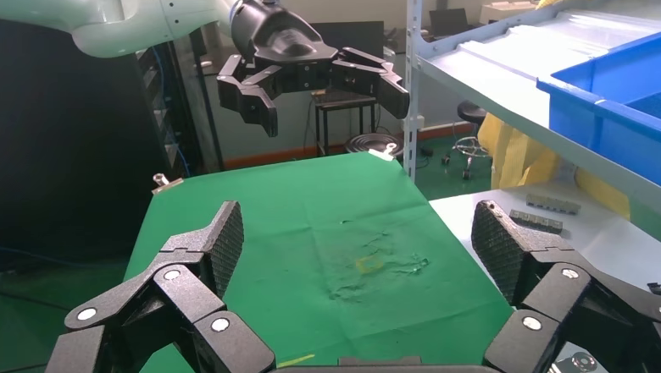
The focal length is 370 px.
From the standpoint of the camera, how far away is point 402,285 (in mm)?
597

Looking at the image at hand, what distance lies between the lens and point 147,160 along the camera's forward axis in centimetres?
181.5

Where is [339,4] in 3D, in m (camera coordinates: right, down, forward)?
(0.058, -1.176, 2.390)

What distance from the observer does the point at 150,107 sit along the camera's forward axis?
5.614 ft

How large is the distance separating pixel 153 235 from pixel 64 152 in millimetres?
1339

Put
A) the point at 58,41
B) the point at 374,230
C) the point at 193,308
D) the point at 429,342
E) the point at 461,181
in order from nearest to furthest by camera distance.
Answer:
the point at 193,308, the point at 429,342, the point at 374,230, the point at 58,41, the point at 461,181

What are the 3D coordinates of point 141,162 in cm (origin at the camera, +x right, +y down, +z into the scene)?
(-92.0, -11.5, 181.8)

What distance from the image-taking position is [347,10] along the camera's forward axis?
2417 mm

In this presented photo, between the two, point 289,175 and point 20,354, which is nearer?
point 289,175

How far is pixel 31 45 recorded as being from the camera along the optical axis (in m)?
1.493

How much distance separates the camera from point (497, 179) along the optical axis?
1.021 metres

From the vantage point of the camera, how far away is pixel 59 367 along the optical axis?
0.073 meters

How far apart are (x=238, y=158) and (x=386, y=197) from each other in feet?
6.885

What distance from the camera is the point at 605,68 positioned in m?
0.429

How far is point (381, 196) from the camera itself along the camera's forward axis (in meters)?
0.816

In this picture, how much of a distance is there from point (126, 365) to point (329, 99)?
7.576ft

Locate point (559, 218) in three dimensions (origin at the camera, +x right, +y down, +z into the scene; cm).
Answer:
(54.1, 7.6, 85.5)

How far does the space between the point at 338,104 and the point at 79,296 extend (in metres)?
1.747

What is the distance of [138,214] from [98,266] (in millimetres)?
433

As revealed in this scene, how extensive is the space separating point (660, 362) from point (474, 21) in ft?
9.737

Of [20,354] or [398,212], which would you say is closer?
[398,212]

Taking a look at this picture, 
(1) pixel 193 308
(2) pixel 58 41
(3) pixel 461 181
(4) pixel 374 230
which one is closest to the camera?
(1) pixel 193 308

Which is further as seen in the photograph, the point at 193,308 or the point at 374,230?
the point at 374,230
